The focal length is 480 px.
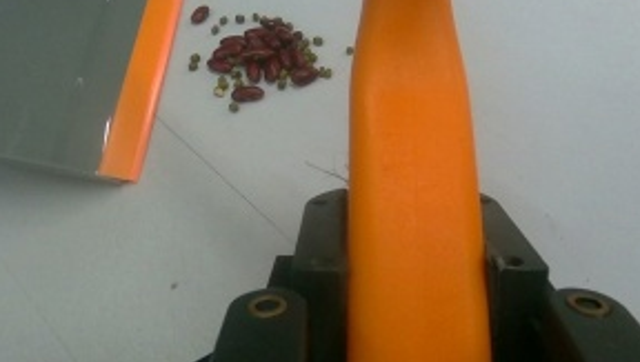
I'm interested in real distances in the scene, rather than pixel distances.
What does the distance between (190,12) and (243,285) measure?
0.171 meters

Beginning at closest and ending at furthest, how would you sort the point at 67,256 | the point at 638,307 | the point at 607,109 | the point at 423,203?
the point at 423,203
the point at 638,307
the point at 67,256
the point at 607,109

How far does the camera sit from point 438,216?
0.266 feet

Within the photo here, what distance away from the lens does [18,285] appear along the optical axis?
20.7 cm

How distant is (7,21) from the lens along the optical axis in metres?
0.292

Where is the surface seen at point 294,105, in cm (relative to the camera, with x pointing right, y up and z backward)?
(-1.2, 3.8, -24.9)

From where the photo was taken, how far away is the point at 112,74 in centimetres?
26.6

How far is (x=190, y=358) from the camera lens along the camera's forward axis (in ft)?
0.616

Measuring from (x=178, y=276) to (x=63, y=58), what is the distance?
0.149m

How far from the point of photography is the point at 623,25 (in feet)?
0.880

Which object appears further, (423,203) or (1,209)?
(1,209)

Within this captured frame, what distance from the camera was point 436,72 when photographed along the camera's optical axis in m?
0.092

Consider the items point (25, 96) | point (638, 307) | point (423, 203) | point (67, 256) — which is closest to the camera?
point (423, 203)

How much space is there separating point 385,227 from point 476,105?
18.3 cm

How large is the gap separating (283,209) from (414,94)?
0.444ft

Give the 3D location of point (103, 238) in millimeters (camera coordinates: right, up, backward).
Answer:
(-94, -25, -216)

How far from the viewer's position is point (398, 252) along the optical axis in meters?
0.079

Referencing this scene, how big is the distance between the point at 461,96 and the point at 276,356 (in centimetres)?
5.9

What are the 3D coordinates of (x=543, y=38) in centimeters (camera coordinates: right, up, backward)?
(12.6, 8.0, -26.6)

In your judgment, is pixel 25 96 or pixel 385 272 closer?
pixel 385 272

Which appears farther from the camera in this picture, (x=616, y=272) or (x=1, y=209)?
(x=1, y=209)

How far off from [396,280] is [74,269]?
177mm

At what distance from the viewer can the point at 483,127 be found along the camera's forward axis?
237 mm
